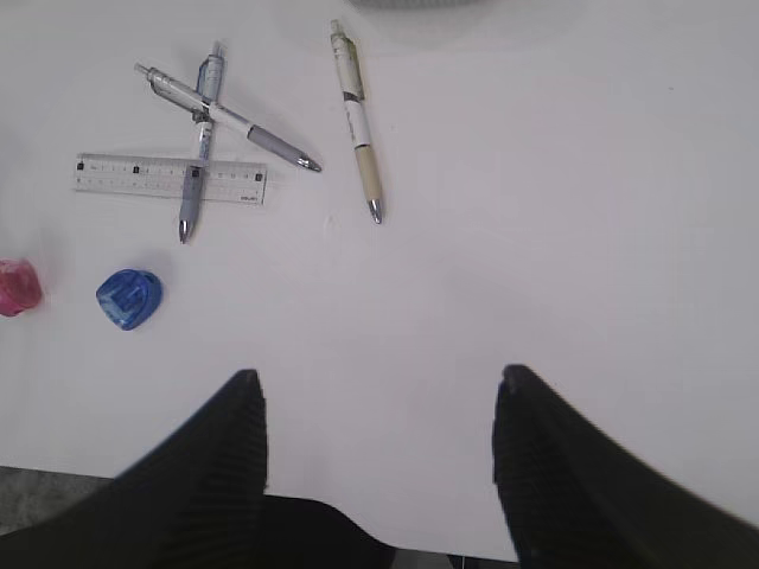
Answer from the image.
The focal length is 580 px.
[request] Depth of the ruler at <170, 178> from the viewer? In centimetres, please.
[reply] 43.0 centimetres
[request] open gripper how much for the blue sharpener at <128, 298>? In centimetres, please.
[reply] 4.3 centimetres
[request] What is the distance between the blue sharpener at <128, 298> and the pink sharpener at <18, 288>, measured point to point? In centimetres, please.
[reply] 8.4 centimetres
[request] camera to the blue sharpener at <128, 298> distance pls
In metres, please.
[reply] 0.416 metres
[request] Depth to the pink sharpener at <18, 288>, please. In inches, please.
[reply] 16.7 inches
